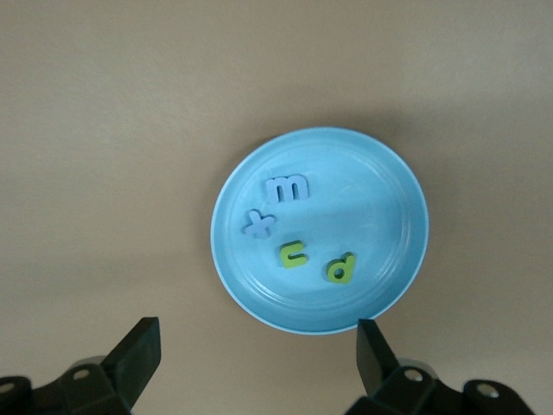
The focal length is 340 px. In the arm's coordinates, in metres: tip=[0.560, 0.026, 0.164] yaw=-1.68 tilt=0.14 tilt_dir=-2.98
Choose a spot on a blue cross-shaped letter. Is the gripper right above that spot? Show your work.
Blue cross-shaped letter: pixel (260, 225)
Going straight down, the gripper lands at: (261, 239)
Offset right in the image ~ -0.002 m
Offset up in the image ~ 0.014 m
Image right, in the arm's axes = (cos(yaw), sin(yaw)) = (cos(-1.68), sin(-1.68)) = (-0.109, -0.994)
Image up, in the arm's axes = (-sin(yaw), cos(yaw)) = (0.994, -0.109)
Move = offset right * image right + offset up * image up = -0.002 * (-0.109, -0.994) + 0.014 * (0.994, -0.109) = (0.014, 0.000) m
New position = tip + move = (0.560, 0.026) + (0.014, 0.000) = (0.574, 0.026) m
Distance to move = sqrt(0.014**2 + 0.000**2) = 0.014 m
Lined up (within 0.02 m)? 0.014 < 0.02, so yes
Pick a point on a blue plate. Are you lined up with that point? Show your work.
Blue plate: pixel (320, 222)
Going straight down, the gripper lands at: (261, 239)
Offset right in the image ~ 0.056 m
Offset up in the image ~ 0.013 m
Image right, in the arm's axes = (cos(yaw), sin(yaw)) = (cos(-1.68), sin(-1.68)) = (-0.109, -0.994)
Image up, in the arm's axes = (-sin(yaw), cos(yaw)) = (0.994, -0.109)
Move = offset right * image right + offset up * image up = 0.056 * (-0.109, -0.994) + 0.013 * (0.994, -0.109) = (0.007, -0.057) m
New position = tip + move = (0.560, 0.026) + (0.007, -0.057) = (0.567, -0.031) m
Distance to move = sqrt(0.007**2 + (-0.057)**2) = 0.057 m
Lined up (within 0.02 m)? 0.057 >= 0.02, so no
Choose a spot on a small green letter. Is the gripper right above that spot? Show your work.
Small green letter: pixel (290, 248)
Going straight down, the gripper lands at: (261, 239)
Offset right in the image ~ 0.027 m
Offset up in the image ~ -0.009 m
Image right, in the arm's axes = (cos(yaw), sin(yaw)) = (cos(-1.68), sin(-1.68)) = (-0.109, -0.994)
Image up, in the arm's axes = (-sin(yaw), cos(yaw)) = (0.994, -0.109)
Move = offset right * image right + offset up * image up = 0.027 * (-0.109, -0.994) + (-0.009) * (0.994, -0.109) = (-0.012, -0.026) m
New position = tip + move = (0.560, 0.026) + (-0.012, -0.026) = (0.548, 0.000) m
Distance to move = sqrt((-0.012)**2 + (-0.026)**2) = 0.029 m
Lined up (within 0.02 m)? 0.029 >= 0.02, so no
